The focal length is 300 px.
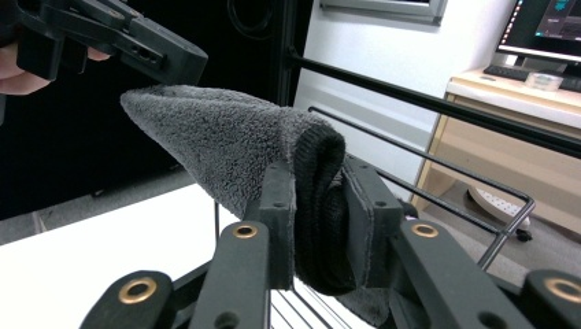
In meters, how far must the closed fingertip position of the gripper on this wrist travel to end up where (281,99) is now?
1.56

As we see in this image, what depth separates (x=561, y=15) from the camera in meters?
1.23

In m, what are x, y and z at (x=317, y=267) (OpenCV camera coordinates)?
(0.008, 0.032, 0.091)

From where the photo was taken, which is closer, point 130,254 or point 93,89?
point 130,254

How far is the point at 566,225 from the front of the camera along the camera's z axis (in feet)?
3.56

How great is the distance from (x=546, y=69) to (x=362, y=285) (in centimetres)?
180.3

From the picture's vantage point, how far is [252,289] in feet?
0.17

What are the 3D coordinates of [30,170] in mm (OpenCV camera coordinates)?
(-1048, 26, 1195)

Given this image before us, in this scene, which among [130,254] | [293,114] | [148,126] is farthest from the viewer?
[130,254]

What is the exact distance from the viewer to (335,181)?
0.314 ft

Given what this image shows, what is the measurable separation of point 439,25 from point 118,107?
136.4cm

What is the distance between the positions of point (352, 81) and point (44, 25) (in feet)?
3.87

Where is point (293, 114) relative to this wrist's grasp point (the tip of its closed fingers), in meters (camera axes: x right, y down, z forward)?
(-0.008, -0.022, -0.019)

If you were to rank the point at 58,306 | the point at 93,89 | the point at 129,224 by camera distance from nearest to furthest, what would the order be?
the point at 58,306 < the point at 129,224 < the point at 93,89

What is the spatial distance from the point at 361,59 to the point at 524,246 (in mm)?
1208

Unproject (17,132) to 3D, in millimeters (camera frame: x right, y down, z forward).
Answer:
(-1017, -119, 1102)

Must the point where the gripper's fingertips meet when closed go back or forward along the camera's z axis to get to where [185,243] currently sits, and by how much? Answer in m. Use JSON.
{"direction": "forward", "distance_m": 0.361}

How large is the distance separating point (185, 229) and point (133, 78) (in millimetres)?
1033

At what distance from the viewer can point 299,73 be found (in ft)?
5.94

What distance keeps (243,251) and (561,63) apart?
1.81 meters

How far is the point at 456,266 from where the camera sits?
0.186 ft

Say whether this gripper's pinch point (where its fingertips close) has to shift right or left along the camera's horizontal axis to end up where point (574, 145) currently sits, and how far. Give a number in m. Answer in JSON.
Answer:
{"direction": "right", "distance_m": 0.699}

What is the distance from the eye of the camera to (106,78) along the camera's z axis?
1197 millimetres

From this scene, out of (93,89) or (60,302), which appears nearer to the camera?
(60,302)

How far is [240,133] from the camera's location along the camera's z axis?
0.10m

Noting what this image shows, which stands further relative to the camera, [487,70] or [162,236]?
[487,70]

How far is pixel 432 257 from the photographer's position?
5.9cm
